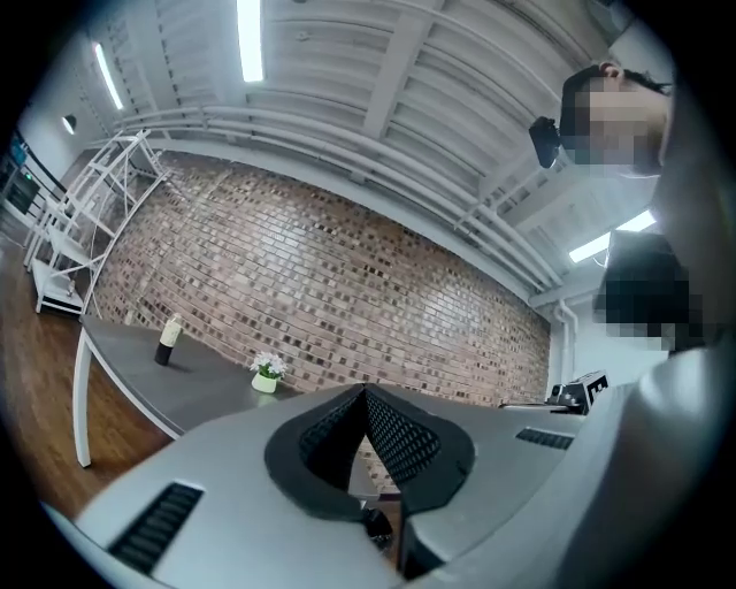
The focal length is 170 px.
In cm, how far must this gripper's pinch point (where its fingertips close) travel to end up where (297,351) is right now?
113.4

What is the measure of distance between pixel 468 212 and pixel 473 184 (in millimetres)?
448

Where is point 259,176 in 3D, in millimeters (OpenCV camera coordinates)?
(-1062, -1150, 1357)

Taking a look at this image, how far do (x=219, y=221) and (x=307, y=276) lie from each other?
955 mm

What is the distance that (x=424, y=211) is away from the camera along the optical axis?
1.752m

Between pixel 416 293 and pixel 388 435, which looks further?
pixel 416 293

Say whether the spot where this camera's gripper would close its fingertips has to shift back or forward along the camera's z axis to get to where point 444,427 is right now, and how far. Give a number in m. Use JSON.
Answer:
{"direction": "back", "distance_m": 0.059}

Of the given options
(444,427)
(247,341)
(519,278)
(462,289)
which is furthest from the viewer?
(519,278)

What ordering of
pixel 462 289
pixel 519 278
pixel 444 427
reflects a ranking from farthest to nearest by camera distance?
pixel 519 278
pixel 462 289
pixel 444 427

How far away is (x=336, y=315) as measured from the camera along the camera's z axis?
121.8 centimetres

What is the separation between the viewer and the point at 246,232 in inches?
46.91

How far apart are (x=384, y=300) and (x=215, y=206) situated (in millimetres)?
1725

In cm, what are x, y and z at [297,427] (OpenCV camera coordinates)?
(-2.6, 5.1, 5.3)

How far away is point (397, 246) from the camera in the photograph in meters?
1.526

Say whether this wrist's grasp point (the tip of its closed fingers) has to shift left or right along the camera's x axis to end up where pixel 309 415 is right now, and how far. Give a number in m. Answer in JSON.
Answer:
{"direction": "left", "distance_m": 0.033}

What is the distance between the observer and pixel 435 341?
137.3cm

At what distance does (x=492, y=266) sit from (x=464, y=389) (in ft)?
4.814

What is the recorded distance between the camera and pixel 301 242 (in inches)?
51.09

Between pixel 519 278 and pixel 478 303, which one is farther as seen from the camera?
pixel 519 278

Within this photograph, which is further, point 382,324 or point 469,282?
point 469,282

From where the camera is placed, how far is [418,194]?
146.3cm

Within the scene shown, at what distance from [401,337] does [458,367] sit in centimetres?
62.8

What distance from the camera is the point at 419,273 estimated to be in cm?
151.2

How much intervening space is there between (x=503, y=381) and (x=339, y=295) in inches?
75.88

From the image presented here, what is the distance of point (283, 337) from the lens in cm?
108.0

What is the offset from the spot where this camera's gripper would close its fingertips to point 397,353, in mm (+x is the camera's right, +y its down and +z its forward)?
(219, 406, 1151)

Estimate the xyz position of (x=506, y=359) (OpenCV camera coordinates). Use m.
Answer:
(1.549, 0.741, 1.557)
